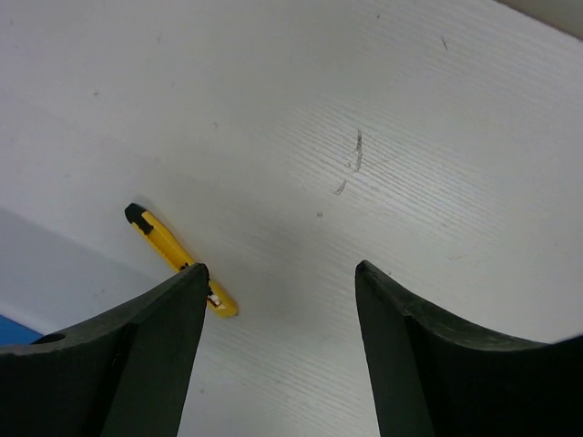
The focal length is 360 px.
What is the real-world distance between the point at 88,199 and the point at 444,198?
245 mm

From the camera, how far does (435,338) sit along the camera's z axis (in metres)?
0.07

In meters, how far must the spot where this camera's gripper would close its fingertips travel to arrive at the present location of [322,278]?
0.10

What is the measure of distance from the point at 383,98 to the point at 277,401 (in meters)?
0.22

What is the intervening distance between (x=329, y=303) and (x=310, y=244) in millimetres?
43

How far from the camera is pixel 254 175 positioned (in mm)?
243

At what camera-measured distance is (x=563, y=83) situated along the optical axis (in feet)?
0.73

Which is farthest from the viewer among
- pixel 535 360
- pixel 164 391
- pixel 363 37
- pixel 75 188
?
pixel 75 188

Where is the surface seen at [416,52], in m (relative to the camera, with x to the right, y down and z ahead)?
(0.079, -0.108, 0.228)

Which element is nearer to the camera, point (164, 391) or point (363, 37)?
point (164, 391)

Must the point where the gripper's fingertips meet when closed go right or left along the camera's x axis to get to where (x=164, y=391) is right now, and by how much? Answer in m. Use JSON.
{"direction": "left", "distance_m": 0.030}

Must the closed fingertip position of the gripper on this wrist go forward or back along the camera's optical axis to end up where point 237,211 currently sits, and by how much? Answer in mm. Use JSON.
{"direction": "forward", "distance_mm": 97}

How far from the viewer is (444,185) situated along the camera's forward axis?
0.770 ft

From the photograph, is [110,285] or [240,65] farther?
[110,285]

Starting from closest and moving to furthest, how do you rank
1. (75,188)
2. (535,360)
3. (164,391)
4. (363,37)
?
1. (535,360)
2. (164,391)
3. (363,37)
4. (75,188)

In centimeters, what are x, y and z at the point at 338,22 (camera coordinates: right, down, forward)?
(2.9, -12.8, 23.0)

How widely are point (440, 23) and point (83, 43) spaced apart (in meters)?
0.24

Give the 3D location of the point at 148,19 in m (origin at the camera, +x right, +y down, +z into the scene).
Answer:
(-0.097, -0.135, 0.238)

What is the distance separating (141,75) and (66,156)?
0.08 m

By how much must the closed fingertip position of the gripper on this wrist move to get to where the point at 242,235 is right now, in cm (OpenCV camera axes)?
(-2.9, -0.9, 9.8)

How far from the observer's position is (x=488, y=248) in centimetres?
23.6

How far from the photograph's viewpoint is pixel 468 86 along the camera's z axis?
22.8 centimetres

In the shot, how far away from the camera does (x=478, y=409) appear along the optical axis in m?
0.06

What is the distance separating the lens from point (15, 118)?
0.25 meters

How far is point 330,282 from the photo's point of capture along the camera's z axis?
0.806 ft

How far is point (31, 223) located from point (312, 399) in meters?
0.24

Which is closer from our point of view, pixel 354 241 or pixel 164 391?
pixel 164 391
